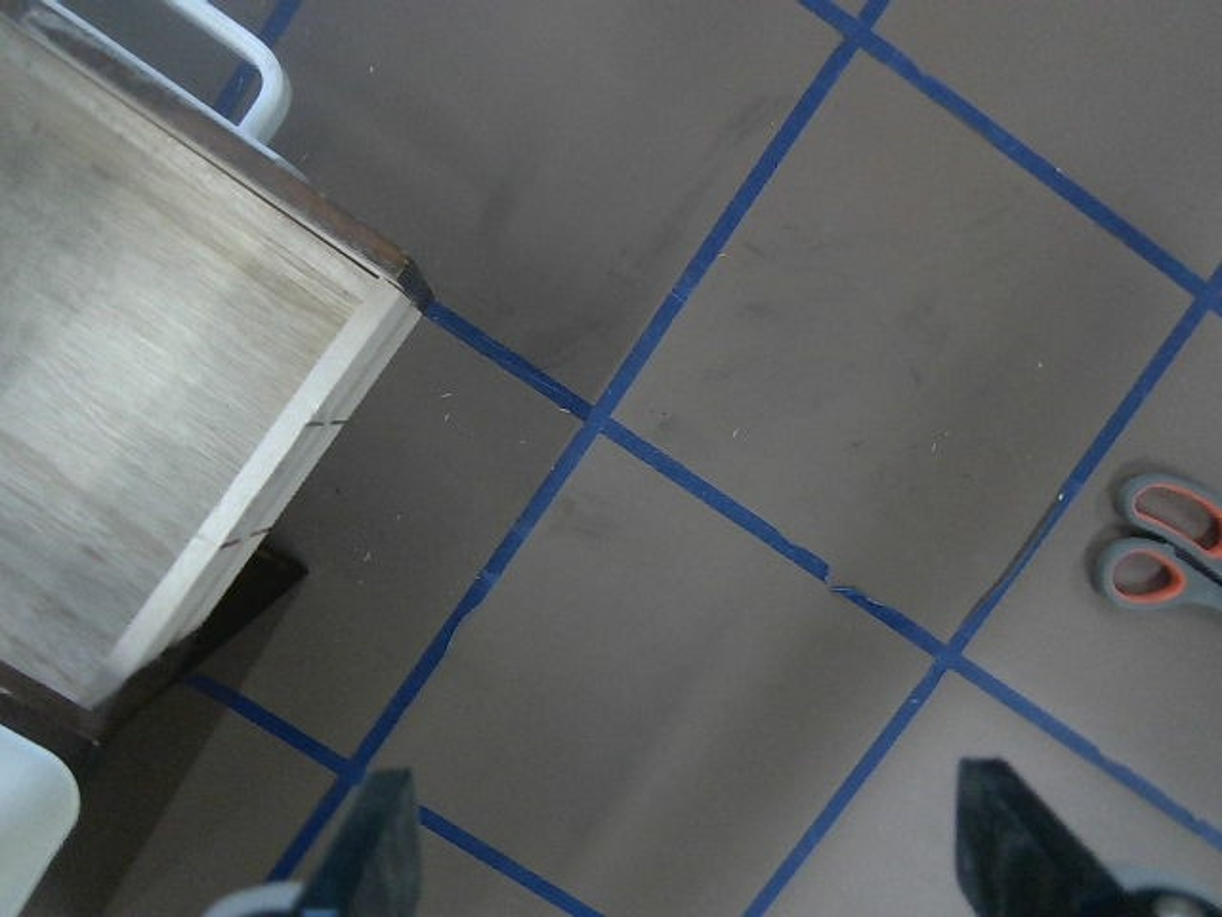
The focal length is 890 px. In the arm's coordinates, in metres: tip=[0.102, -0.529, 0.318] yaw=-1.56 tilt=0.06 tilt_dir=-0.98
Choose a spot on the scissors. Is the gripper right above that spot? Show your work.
Scissors: at (1173, 568)
Spot straight below the gripper: (611, 528)
Offset right in the picture ≈ 0.309 m
Offset up in the picture ≈ -0.031 m
Picture right, in the arm's axes = (cos(yaw), sin(yaw)) = (cos(-1.56), sin(-1.56)) = (0.011, -1.000)
Picture up, in the arm's axes = (-sin(yaw), cos(yaw)) = (1.000, 0.011)
Move = offset right * picture right + offset up * picture up = 0.309 * (0.011, -1.000) + (-0.031) * (1.000, 0.011) = (-0.028, -0.309) m
Goal = tip + move = (0.102, -0.529) + (-0.028, -0.309) = (0.074, -0.838) m
Distance to move = sqrt((-0.028)^2 + (-0.309)^2) = 0.310 m
Lined up (within 0.02 m)? 0.310 >= 0.02, so no
